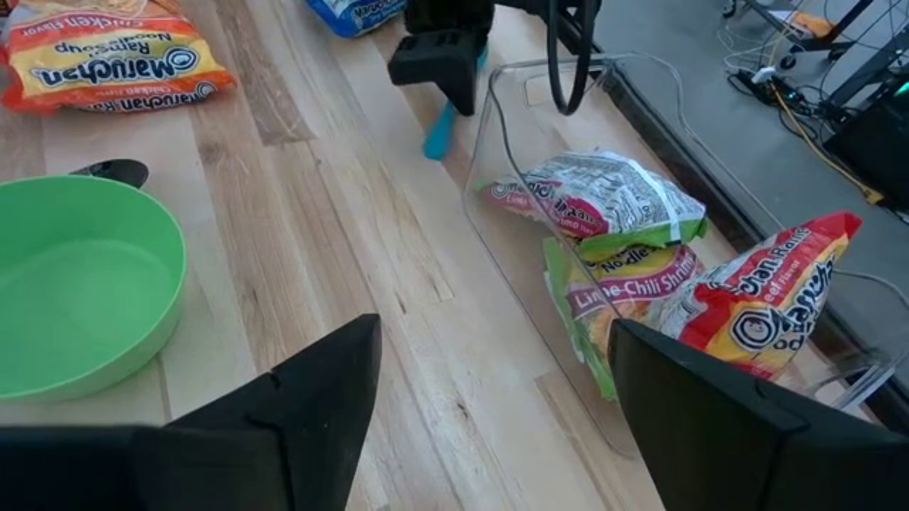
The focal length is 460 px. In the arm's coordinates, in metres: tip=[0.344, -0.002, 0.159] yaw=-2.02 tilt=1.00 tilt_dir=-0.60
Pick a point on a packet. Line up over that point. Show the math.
Packet: pixel (102, 56)
Where the gripper would land: (400, 477)
Error right in the picture: about -0.227 m
Error up in the picture: about 0.243 m
Picture right, in the arm's axes = (cos(yaw), sin(yaw)) = (cos(-2.02), sin(-2.02)) = (-0.434, -0.901)
Picture up, in the arm's axes = (-sin(yaw), cos(yaw)) = (0.901, -0.434)
Move = error right * picture right + error up * picture up = -0.227 * (-0.434, -0.901) + 0.243 * (0.901, -0.434) = (0.317, 0.099) m
New position = tip + move = (0.344, -0.002) + (0.317, 0.099) = (0.661, 0.097) m
Distance to move = sqrt(0.317^2 + 0.099^2) = 0.332 m
Lined up to begin with (within 0.02 m)? 0.332 >= 0.02, so no
